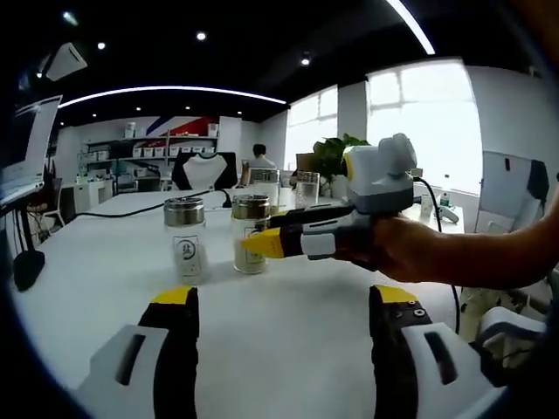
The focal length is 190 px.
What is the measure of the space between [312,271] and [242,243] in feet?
0.316

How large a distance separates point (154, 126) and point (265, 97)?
3278 millimetres

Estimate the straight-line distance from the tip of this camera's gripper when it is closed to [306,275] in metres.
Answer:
0.096

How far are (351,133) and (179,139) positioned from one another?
4273 millimetres

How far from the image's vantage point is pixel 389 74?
1.902 m

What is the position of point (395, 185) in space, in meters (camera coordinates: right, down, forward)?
(0.097, -0.021, 0.141)

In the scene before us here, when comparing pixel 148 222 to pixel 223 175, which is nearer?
pixel 148 222

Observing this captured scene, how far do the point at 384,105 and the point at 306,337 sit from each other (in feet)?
9.781

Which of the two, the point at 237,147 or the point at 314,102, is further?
the point at 237,147

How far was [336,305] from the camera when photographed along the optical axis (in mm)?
153

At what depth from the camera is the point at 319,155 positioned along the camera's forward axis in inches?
40.23

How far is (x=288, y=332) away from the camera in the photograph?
0.395ft

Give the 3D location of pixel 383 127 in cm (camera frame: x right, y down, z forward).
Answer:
(143.9, -119.7, 221.2)

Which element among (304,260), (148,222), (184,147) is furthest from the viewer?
(184,147)

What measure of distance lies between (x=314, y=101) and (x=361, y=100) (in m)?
1.322

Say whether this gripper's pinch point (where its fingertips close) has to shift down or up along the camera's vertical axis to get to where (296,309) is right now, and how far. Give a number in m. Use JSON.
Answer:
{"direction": "down", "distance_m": 0.041}

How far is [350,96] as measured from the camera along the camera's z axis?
255.8 centimetres

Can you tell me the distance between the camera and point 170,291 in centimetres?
8.9

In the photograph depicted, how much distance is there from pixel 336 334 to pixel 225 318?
3.61 inches

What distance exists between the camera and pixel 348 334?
0.376 ft

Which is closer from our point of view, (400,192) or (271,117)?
(400,192)

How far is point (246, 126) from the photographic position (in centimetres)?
510.6

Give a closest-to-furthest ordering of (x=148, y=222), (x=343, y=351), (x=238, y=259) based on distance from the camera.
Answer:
(x=343, y=351), (x=238, y=259), (x=148, y=222)

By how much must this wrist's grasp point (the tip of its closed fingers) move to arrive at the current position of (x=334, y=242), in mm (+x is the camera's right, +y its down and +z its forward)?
(44, -22, 26)

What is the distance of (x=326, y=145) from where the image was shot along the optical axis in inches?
39.72

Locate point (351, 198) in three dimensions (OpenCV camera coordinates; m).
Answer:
(0.072, -0.011, 0.190)

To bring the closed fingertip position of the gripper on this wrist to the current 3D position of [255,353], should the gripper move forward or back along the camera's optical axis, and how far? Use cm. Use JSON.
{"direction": "back", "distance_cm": 2.8}
